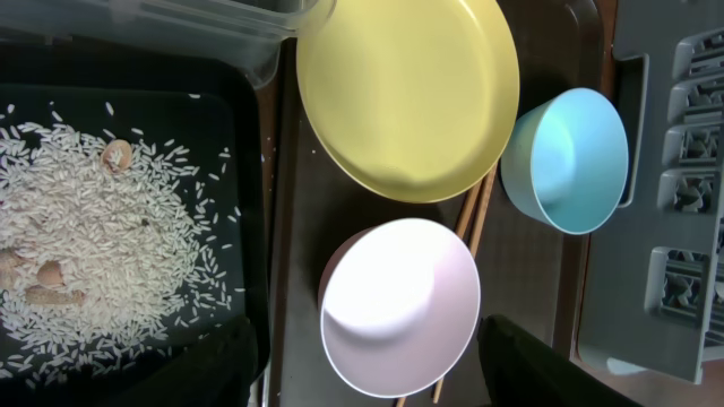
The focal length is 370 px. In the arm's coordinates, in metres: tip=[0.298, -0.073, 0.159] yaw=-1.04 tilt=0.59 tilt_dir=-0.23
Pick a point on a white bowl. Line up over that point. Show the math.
White bowl: at (401, 282)
Going straight down, the gripper lands at: (265, 248)
Gap right in the picture: about 0.105 m
Gap up in the picture: about -0.034 m
Picture right, in the arm's axes = (cos(yaw), sin(yaw)) = (cos(-1.04), sin(-1.04)) = (0.506, -0.862)
Picture up, in the arm's axes = (-sin(yaw), cos(yaw)) = (0.862, 0.506)
Move = gap right * picture right + gap up * picture up = 0.105 * (0.506, -0.862) + (-0.034) * (0.862, 0.506) = (0.024, -0.108) m
Target = tip + move = (0.298, -0.073) + (0.024, -0.108) = (0.322, -0.181) m
Length of the move = sqrt(0.024^2 + (-0.108)^2) = 0.111 m
Lined up already (within 0.02 m)? 0.111 >= 0.02, so no
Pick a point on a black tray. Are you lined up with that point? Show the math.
Black tray: at (141, 80)
Going straight down, the gripper lands at: (265, 248)
Gap right in the picture: about -0.066 m
Gap up in the picture: about 0.098 m
Picture right, in the arm's axes = (cos(yaw), sin(yaw)) = (cos(-1.04), sin(-1.04)) = (0.506, -0.862)
Picture up, in the arm's axes = (-sin(yaw), cos(yaw)) = (0.862, 0.506)
Move = gap right * picture right + gap up * picture up = -0.066 * (0.506, -0.862) + 0.098 * (0.862, 0.506) = (0.051, 0.106) m
Target = tip + move = (0.298, -0.073) + (0.051, 0.106) = (0.349, 0.033) m
Length of the move = sqrt(0.051^2 + 0.106^2) = 0.118 m
Lined up (within 0.02 m)? 0.118 >= 0.02, so no
